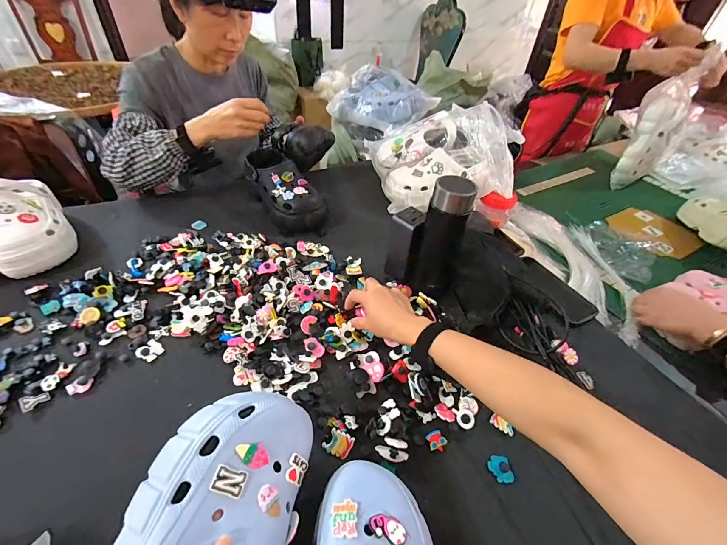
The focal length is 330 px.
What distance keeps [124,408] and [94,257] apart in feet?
1.021

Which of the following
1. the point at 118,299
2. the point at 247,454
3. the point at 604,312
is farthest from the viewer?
the point at 604,312

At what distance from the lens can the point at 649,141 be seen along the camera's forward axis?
107.5 centimetres

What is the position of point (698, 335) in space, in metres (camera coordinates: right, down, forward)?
(0.560, 0.106, 0.556)

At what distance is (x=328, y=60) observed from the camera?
2.392m

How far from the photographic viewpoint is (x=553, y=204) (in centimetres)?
107.1

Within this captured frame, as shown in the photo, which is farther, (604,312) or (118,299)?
(604,312)

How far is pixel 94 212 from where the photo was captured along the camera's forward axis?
27.28 inches

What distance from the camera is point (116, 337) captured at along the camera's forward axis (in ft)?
1.575

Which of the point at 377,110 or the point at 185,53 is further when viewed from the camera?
the point at 377,110

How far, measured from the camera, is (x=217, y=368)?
1.510 ft

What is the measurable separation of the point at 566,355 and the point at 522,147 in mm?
1121

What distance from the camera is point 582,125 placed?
1305 mm

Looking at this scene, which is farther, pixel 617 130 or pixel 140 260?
pixel 617 130

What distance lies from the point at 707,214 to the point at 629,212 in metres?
0.170

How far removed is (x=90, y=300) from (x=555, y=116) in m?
1.549

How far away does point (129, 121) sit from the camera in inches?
28.17

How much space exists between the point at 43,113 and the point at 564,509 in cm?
257.9

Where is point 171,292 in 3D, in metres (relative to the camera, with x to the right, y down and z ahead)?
(-0.312, 0.033, 0.540)

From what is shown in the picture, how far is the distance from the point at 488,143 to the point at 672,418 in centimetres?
63.4

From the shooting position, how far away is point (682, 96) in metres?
0.986

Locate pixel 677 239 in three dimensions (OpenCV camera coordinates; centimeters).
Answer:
(95.4, -10.0, 100.9)

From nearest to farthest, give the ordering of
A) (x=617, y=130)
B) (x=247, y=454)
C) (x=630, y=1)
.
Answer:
1. (x=247, y=454)
2. (x=630, y=1)
3. (x=617, y=130)
